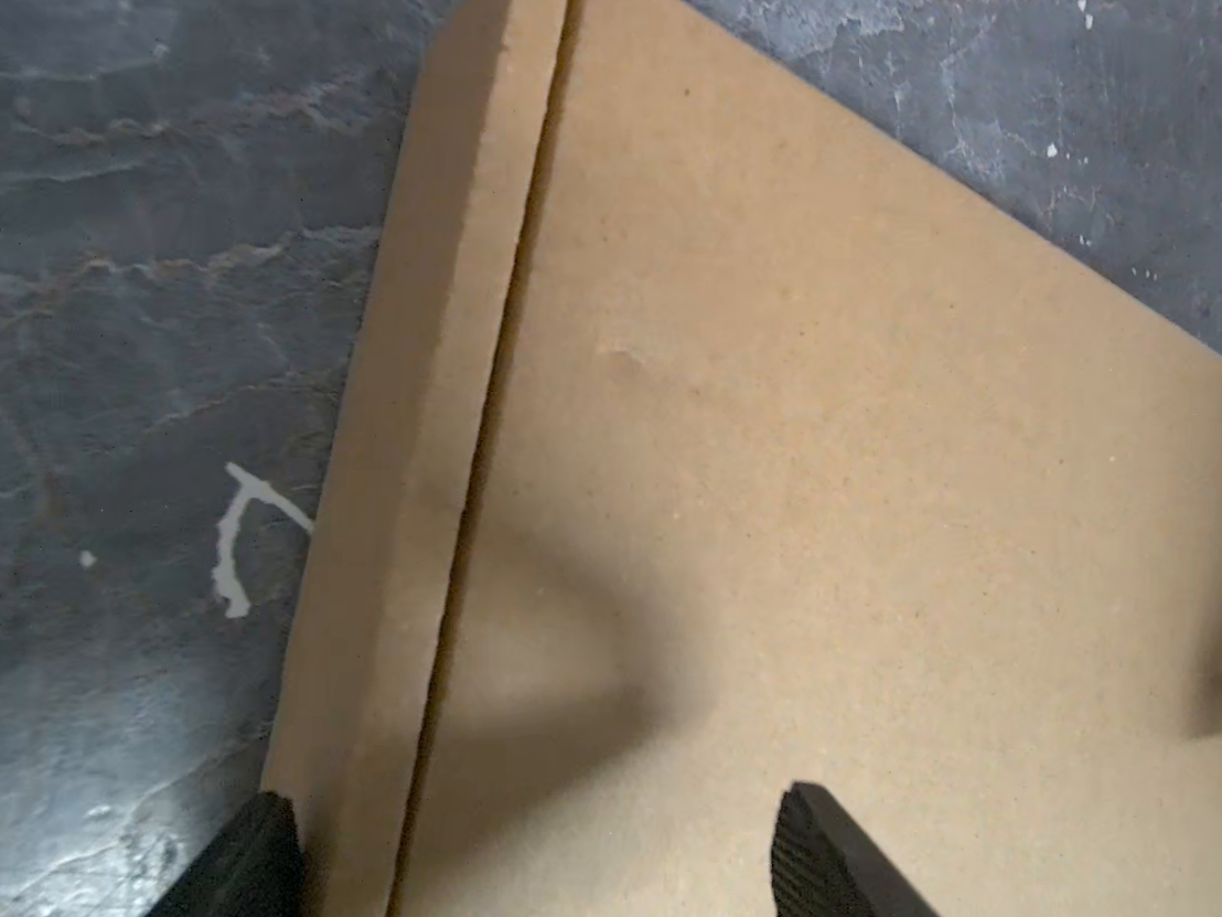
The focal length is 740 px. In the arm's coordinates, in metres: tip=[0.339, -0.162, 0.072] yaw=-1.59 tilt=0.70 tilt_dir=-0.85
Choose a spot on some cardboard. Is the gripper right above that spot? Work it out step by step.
Cardboard: pixel (788, 491)
Going straight down, the gripper lands at: (540, 843)
Gap right in the image ≈ 0.043 m
Gap up in the image ≈ 0.040 m
Image right, in the arm's axes = (cos(yaw), sin(yaw)) = (cos(-1.59), sin(-1.59)) = (-0.019, -1.000)
Image up, in the arm's axes = (-sin(yaw), cos(yaw)) = (1.000, -0.019)
Move = gap right × image right + gap up × image up = 0.043 × (-0.019, -1.000) + 0.040 × (1.000, -0.019) = (0.039, -0.044) m
New position = tip + move = (0.339, -0.162) + (0.039, -0.044) = (0.378, -0.206) m
Distance to move = √(0.039² + (-0.044)²) = 0.059 m
Lined up (within 0.02 m)? 0.059 ≥ 0.02, so no
